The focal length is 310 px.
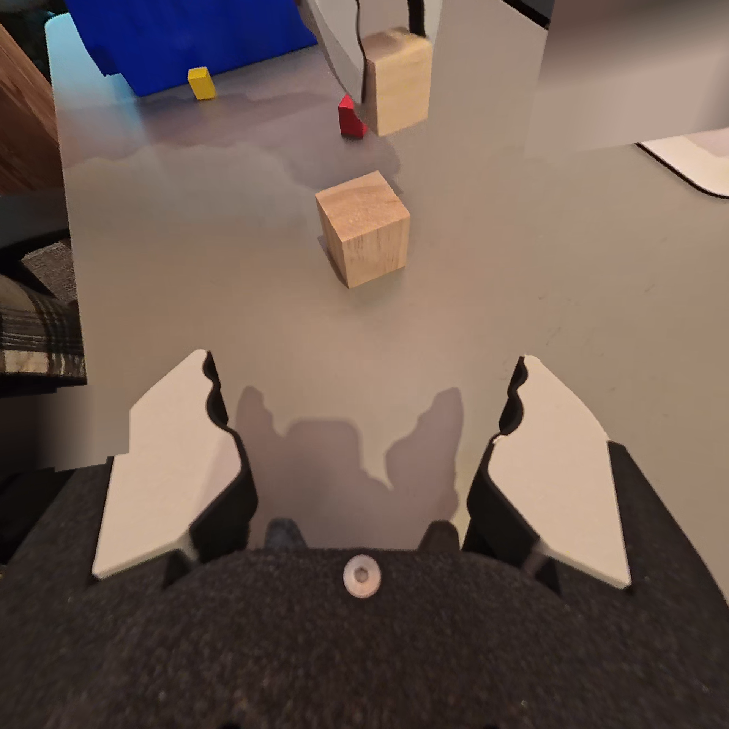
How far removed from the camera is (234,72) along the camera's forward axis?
1.236 feet

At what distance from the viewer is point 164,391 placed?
0.094m

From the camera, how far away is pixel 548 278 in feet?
0.788

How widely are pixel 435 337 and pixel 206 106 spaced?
15.13 inches

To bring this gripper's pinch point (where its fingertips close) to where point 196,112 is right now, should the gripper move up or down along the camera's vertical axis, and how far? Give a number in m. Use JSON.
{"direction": "up", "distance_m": 0.277}

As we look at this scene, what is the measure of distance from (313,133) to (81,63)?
36.2cm

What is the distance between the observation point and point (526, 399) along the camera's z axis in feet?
0.307

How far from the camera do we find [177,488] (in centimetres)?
6.6

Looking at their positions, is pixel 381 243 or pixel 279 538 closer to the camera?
pixel 279 538

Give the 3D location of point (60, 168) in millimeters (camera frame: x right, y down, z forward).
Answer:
(-612, -395, 615)

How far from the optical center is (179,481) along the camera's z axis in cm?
6.7

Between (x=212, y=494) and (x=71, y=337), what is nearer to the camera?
(x=212, y=494)

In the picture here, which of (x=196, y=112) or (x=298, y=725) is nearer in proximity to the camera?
(x=298, y=725)

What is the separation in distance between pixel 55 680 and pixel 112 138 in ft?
1.568

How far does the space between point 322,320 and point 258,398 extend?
0.246 ft

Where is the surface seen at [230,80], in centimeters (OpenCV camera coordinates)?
(-16.2, -34.4, 37.0)

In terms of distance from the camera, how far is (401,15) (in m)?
0.408

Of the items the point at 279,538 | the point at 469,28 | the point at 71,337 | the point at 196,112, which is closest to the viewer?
the point at 279,538

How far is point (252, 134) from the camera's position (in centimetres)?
32.8

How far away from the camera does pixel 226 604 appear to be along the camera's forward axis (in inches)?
1.80

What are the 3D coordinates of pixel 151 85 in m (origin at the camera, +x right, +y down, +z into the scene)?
(-0.249, -0.326, 0.357)

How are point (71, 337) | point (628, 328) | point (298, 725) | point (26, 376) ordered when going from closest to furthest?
point (298, 725) < point (628, 328) < point (26, 376) < point (71, 337)

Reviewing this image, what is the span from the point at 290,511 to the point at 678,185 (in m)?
0.413

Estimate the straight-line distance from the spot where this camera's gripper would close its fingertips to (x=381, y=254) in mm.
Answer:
110

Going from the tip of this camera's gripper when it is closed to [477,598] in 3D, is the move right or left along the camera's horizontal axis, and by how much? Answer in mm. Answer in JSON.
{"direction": "right", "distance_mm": 17}

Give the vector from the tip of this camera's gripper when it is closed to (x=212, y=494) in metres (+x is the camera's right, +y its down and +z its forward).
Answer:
(-0.032, 0.037, -0.079)

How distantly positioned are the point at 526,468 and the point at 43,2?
262.9cm
